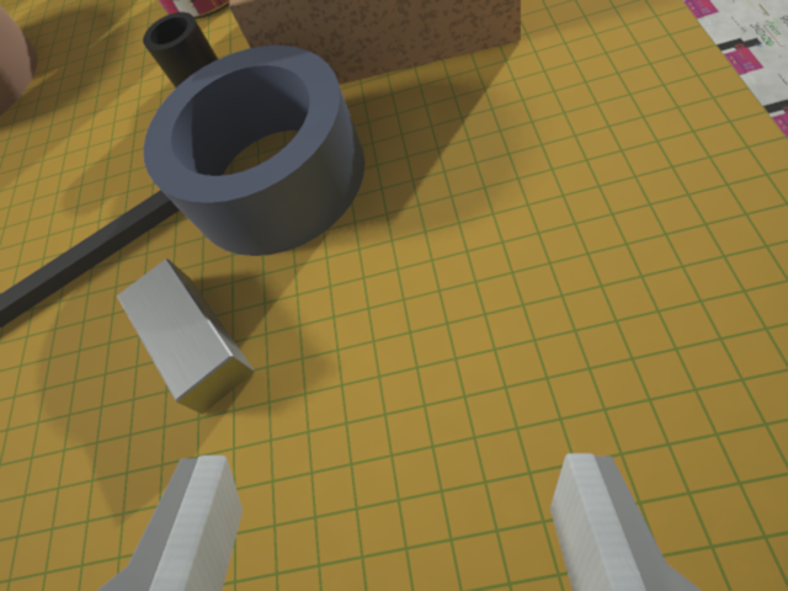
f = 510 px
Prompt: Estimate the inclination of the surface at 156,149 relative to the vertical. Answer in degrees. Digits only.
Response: 90

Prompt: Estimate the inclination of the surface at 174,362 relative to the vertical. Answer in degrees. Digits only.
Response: 90

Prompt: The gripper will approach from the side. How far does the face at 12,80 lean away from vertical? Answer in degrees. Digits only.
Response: 7

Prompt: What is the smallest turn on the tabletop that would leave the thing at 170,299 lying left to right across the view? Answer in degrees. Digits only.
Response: 51

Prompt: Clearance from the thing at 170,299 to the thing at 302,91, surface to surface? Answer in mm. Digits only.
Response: 23

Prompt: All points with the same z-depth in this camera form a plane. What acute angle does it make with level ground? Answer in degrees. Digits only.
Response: 30

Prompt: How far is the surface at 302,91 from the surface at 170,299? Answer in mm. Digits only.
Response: 132

